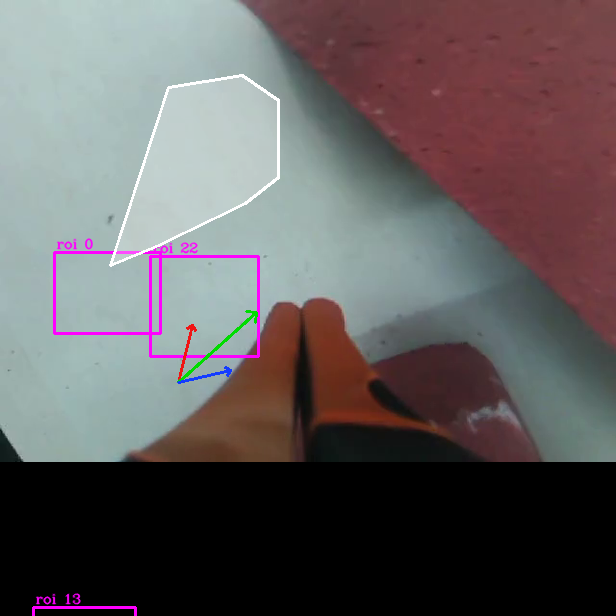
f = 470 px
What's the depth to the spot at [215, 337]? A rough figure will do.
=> 22 centimeters.
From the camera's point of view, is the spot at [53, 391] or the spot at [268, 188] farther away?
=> The spot at [53, 391].
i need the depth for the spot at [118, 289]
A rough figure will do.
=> 22 centimeters.
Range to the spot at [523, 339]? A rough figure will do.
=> 20 centimeters.
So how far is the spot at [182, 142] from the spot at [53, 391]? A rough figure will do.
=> 15 centimeters.
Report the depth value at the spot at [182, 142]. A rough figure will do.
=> 20 centimeters.
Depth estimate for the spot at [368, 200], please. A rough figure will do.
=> 19 centimeters.
